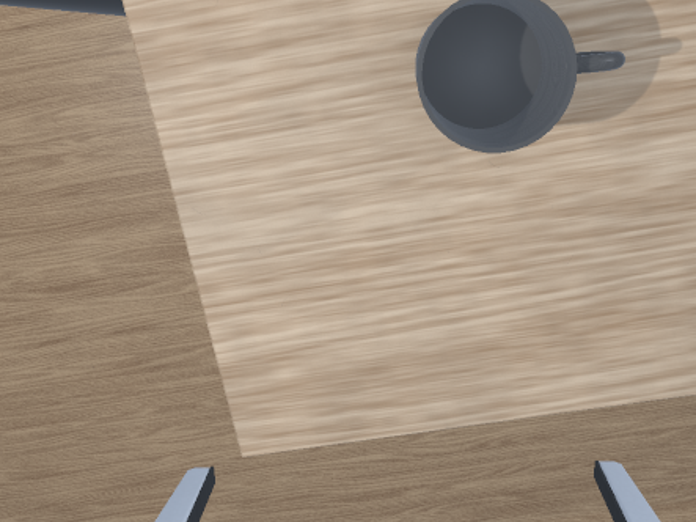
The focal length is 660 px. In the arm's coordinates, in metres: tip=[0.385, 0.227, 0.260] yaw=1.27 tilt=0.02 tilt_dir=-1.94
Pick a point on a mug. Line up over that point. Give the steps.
Mug: pixel (500, 69)
Going straight down, the gripper lands at: (407, 182)
Error right in the picture ~ 0.064 m
Error up in the picture ~ 0.077 m
Picture right, in the arm's axes = (cos(yaw), sin(yaw)) = (cos(1.27), sin(1.27)) = (0.296, 0.955)
Picture up, in the arm's axes = (-sin(yaw), cos(yaw)) = (-0.955, 0.296)
Move = error right * picture right + error up * picture up = 0.064 * (0.296, 0.955) + 0.077 * (-0.955, 0.296) = (-0.055, 0.084) m
Goal = tip + move = (0.385, 0.227) + (-0.055, 0.084) = (0.330, 0.311) m
Length of the move = sqrt((-0.055)**2 + 0.084**2) = 0.100 m
Lined up to begin with (within 0.02 m)? 0.100 >= 0.02, so no
